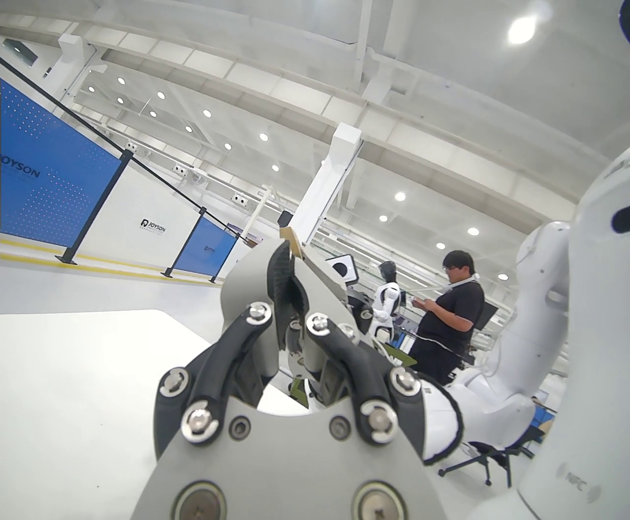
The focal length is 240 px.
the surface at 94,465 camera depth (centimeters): 23.1
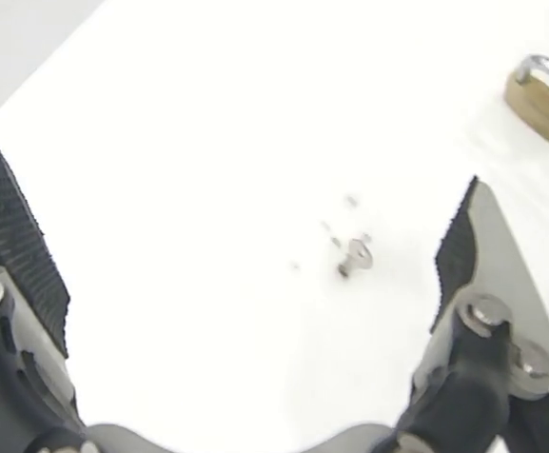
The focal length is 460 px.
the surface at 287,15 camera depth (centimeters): 35.6
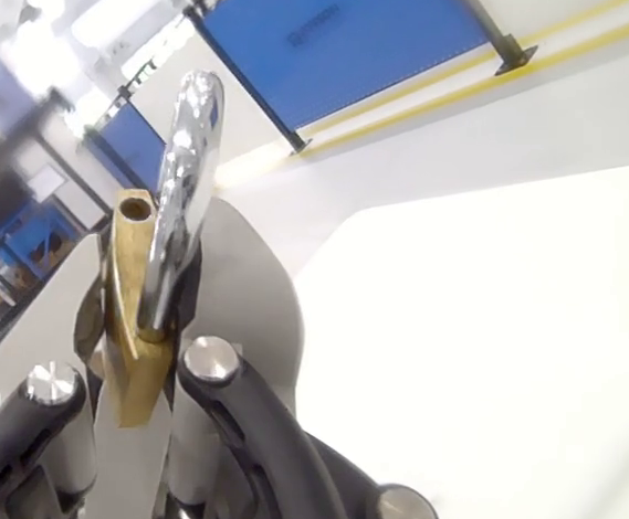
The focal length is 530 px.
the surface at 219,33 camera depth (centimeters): 321.0
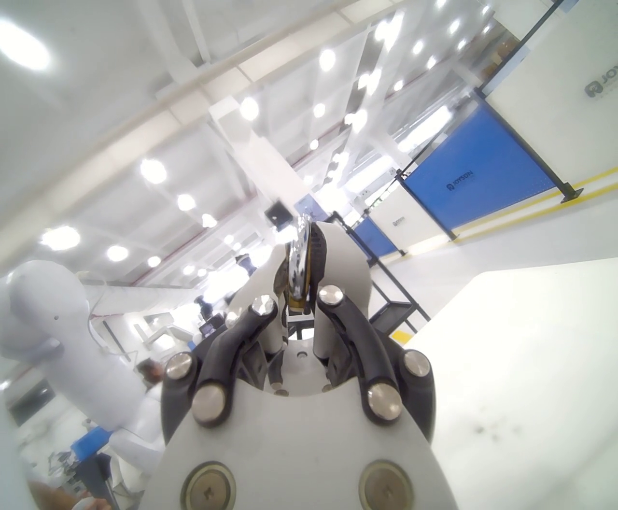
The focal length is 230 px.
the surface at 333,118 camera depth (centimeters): 416.2
